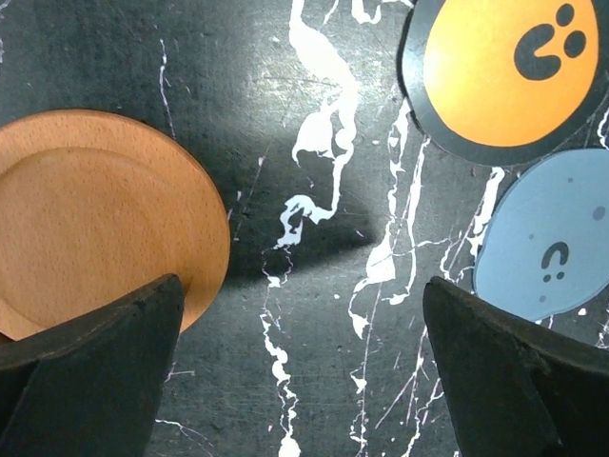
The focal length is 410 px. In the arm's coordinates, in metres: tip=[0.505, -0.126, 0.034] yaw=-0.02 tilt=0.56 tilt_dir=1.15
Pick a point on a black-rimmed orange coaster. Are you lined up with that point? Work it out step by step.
Black-rimmed orange coaster: at (512, 71)
Going straight down, the gripper lands at: (292, 261)
Error right in the picture: about 0.086 m
Error up in the picture: about 0.072 m
Picture right, in the arm's axes = (cos(yaw), sin(yaw)) = (cos(-0.02), sin(-0.02)) = (1.000, -0.020)
Picture up, in the arm's axes = (-sin(yaw), cos(yaw)) = (0.020, 1.000)
Move = error right * picture right + error up * picture up = 0.086 * (1.000, -0.020) + 0.072 * (0.020, 1.000) = (0.087, 0.070) m
Target = tip + move = (0.505, -0.126) + (0.087, 0.070) = (0.592, -0.056) m
Distance to move = sqrt(0.087^2 + 0.070^2) = 0.112 m
Lined up (within 0.02 m)? 0.112 >= 0.02, so no
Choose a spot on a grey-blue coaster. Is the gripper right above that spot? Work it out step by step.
Grey-blue coaster: at (559, 233)
Going straight down, the gripper lands at: (292, 261)
Error right in the picture: about 0.126 m
Error up in the picture: about 0.002 m
Picture right, in the arm's axes = (cos(yaw), sin(yaw)) = (cos(-0.02), sin(-0.02)) = (1.000, -0.020)
Picture up, in the arm's axes = (-sin(yaw), cos(yaw)) = (0.020, 1.000)
Move = error right * picture right + error up * picture up = 0.126 * (1.000, -0.020) + 0.002 * (0.020, 1.000) = (0.126, -0.001) m
Target = tip + move = (0.505, -0.126) + (0.126, -0.001) = (0.631, -0.127) m
Distance to move = sqrt(0.126^2 + (-0.001)^2) = 0.126 m
Lined up (within 0.02 m)? 0.126 >= 0.02, so no
